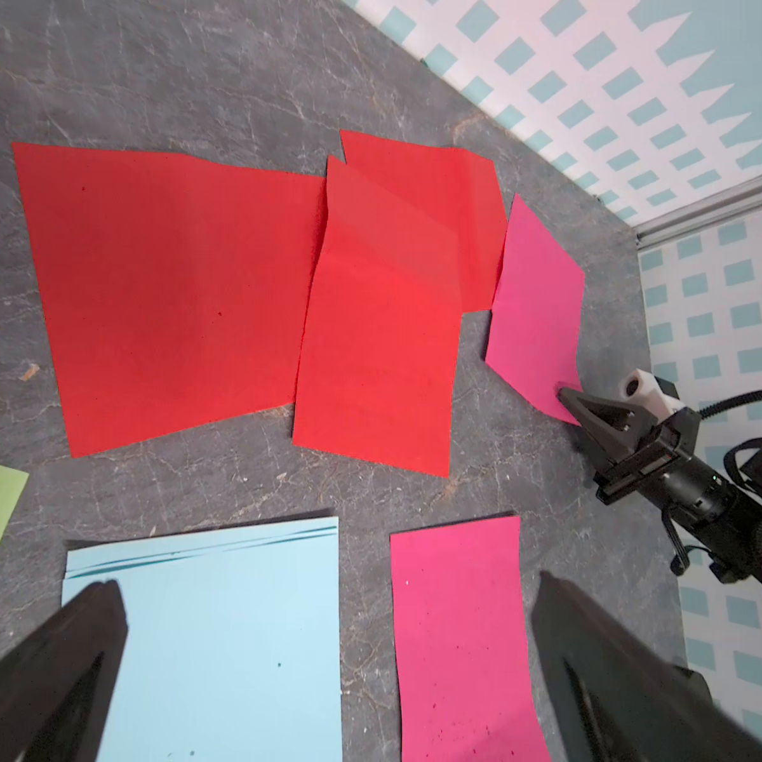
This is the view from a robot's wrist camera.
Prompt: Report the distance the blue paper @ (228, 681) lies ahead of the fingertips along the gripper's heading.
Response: 67 mm from the fingertips.

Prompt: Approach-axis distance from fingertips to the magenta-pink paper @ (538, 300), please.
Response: 376 mm in the pointing direction.

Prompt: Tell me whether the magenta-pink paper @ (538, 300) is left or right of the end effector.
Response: For the magenta-pink paper @ (538, 300), it's right.

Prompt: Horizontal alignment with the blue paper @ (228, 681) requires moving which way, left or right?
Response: Confirmed: left.

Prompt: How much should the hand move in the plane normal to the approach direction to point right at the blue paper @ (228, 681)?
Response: The gripper should go 48 mm left and 148 mm down.

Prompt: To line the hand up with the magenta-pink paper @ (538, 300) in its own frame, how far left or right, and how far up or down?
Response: Go 232 mm right and 55 mm down.

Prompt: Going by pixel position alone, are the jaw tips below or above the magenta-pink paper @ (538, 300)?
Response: In the 2D image, the jaw tips are below the magenta-pink paper @ (538, 300).

